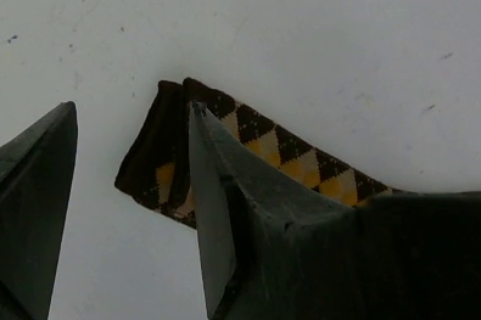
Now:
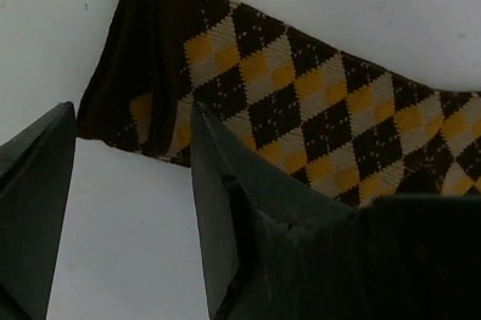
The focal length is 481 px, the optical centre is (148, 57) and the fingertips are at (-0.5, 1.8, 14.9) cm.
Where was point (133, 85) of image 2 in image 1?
[160, 156]
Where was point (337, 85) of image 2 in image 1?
[312, 174]
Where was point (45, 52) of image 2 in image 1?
[100, 124]
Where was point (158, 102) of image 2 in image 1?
[179, 172]
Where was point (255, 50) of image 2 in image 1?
[251, 139]
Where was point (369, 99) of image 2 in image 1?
[337, 188]
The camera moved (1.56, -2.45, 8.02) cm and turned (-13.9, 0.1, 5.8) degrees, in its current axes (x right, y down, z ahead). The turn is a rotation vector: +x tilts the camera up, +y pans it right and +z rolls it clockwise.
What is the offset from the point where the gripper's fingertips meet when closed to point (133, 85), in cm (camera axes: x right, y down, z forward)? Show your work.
In image 1: (160, 156)
Lens distortion: small
With the camera's turn undone = (160, 156) rotated by (13.9, -0.1, -5.8) degrees = (163, 36)
Disparity in y = 36 - 85 = -49 px
Pixels from centre = 36 - 57 = -21 px
Depth = (focal length * move down - pixels from centre * move ahead) / disparity = (481 * (-2.45) - (-21) * 8.02) / (-49) = (-1178.45 - (-168.42)) / (-49) = -1010.03 / (-49) = 20.6 cm
Right of the camera = (x - centre x) * depth / focal length = (133 - 148) * 20.6 / 481 = -0.6 cm
Down from the camera = (y - centre y) * depth / focal length = (85 - 57) * 20.6 / 481 = 1.2 cm
Offset = (right, down, depth) - fingertips = (-0.6, 1.2, 20.6) - (-0.5, 1.8, 14.9) = (-0.1, -0.6, 5.7) cm
Between the fingers? no
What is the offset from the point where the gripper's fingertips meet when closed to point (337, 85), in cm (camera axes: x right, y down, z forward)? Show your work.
In image 1: (312, 174)
Lens distortion: small
With the camera's turn undone = (312, 174) rotated by (13.9, -0.1, -5.8) degrees = (312, 39)
Disparity in y = 39 - 85 = -46 px
Pixels from centre = 39 - 57 = -18 px
Depth = (focal length * move down - pixels from centre * move ahead) / disparity = (481 * (-2.45) - (-18) * 8.02) / (-46) = (-1178.45 - (-144.36)) / (-46) = -1034.09 / (-46) = 22.5 cm
Right of the camera = (x - centre x) * depth / focal length = (337 - 148) * 22.5 / 481 = 8.8 cm
Down from the camera = (y - centre y) * depth / focal length = (85 - 57) * 22.5 / 481 = 1.3 cm
Offset = (right, down, depth) - fingertips = (8.8, 1.3, 22.5) - (-0.5, 1.8, 14.9) = (9.3, -0.5, 7.6) cm
Between the fingers? no
